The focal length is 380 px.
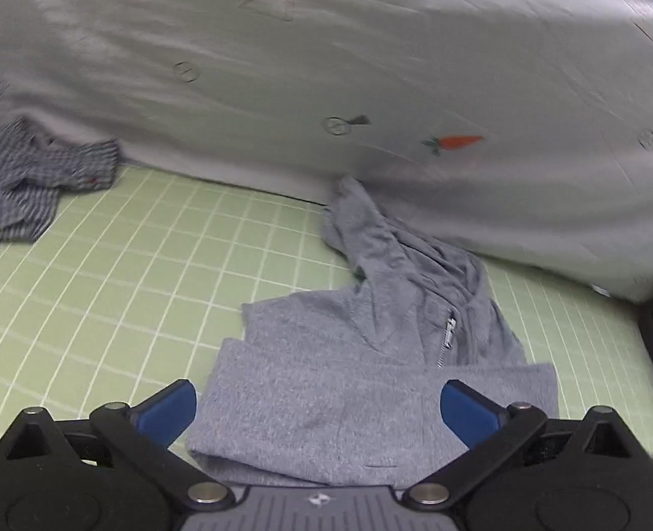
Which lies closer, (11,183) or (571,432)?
(571,432)

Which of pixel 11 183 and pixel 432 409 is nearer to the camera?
pixel 432 409

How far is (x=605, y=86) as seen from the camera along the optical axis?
303 millimetres

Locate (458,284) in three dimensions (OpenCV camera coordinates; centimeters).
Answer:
(16.7, 2.3, 45.4)

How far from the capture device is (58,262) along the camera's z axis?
33.4 centimetres

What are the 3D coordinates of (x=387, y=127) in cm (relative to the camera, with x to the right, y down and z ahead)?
(7.2, -16.2, 41.6)

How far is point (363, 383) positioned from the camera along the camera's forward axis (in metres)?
0.321

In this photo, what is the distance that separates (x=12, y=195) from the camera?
347 millimetres

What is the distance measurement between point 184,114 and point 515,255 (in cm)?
50.3

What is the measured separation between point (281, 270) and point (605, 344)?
52.6 cm

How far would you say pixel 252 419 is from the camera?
266mm

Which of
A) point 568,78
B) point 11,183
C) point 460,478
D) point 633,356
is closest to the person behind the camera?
point 460,478

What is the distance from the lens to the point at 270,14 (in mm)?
318

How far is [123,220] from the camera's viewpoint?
405 millimetres

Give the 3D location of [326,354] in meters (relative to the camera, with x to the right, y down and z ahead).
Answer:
(0.000, 0.081, 0.338)

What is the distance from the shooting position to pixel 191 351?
31.1cm

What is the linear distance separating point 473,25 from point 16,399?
0.538 metres

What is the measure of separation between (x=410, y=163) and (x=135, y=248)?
343mm

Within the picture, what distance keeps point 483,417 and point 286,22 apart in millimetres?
380

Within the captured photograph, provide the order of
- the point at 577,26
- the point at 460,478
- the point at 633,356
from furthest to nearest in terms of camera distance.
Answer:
1. the point at 633,356
2. the point at 577,26
3. the point at 460,478

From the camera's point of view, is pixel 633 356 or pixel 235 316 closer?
pixel 235 316

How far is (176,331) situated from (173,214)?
17.4cm

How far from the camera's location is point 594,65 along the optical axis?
288mm
